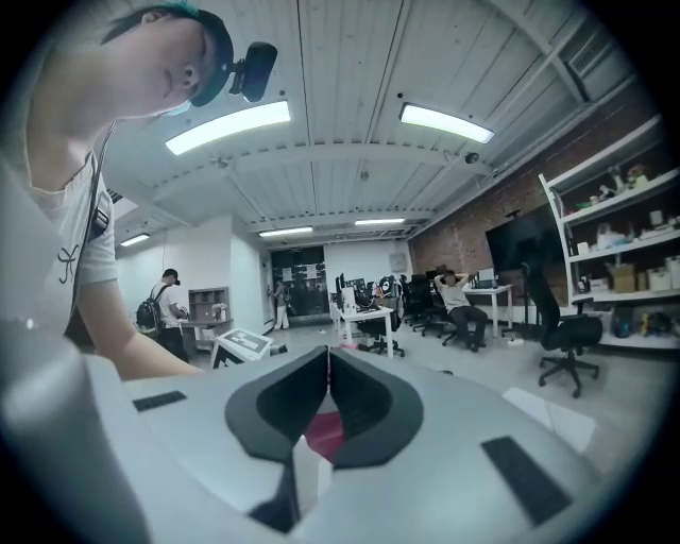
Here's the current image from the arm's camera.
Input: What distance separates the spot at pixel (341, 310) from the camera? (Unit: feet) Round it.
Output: The camera is 7 ft from the spot at pixel (341, 310).
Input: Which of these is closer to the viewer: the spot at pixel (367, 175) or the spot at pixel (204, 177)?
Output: The closer one is the spot at pixel (204, 177).
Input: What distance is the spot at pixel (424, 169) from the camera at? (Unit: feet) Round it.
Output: About 7 ft.
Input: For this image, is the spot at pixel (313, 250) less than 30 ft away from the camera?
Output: Yep
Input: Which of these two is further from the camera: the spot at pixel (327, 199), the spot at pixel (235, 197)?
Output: The more distant is the spot at pixel (327, 199).
